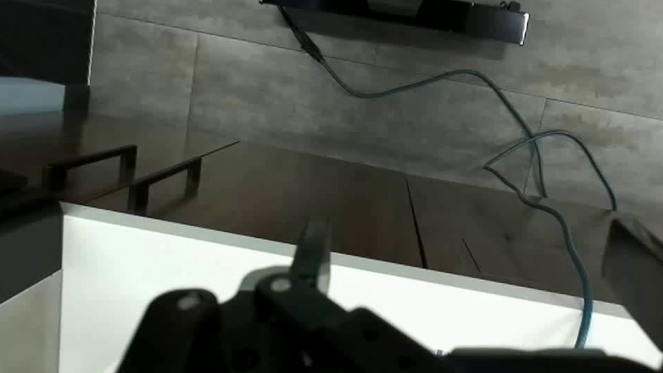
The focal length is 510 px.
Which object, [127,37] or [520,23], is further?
[127,37]

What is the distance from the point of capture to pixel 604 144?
1267 millimetres

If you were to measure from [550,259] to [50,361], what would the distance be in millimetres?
619

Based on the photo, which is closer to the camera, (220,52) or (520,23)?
(520,23)

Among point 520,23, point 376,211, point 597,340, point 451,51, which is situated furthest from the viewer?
point 451,51

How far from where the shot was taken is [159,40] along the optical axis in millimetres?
1466

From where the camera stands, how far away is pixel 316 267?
0.13 m

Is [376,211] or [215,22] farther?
[215,22]

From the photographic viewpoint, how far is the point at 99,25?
4.888 ft

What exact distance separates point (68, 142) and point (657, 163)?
133.9cm

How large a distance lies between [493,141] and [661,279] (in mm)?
1254

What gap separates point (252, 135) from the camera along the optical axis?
1455 mm

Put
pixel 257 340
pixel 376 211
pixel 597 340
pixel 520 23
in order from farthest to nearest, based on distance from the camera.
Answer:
pixel 520 23
pixel 376 211
pixel 597 340
pixel 257 340

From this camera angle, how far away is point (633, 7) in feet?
3.96

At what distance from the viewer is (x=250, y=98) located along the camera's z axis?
1.44 meters

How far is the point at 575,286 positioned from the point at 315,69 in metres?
0.97

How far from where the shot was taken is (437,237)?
0.73 meters

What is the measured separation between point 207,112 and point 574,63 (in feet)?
3.26

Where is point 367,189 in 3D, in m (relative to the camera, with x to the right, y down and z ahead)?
(0.072, 0.006, 1.012)

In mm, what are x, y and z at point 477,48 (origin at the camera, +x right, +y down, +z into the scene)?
(377, -355, 1291)

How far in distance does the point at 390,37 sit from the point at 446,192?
1.539 ft

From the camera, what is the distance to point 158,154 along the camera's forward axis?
3.252 ft

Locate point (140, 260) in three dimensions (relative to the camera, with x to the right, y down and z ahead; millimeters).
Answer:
(-197, 77, 549)
